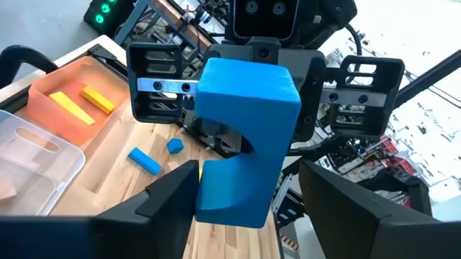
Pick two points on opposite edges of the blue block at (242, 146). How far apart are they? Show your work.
True size ~ 6.8 cm
Edges: (232, 225), (253, 63)
Size in the image = sqrt((253 - 232)**2 + (225 - 63)**2) = 163 px
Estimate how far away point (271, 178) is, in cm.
8.8
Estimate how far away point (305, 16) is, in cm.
17.8
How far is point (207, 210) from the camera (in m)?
0.10
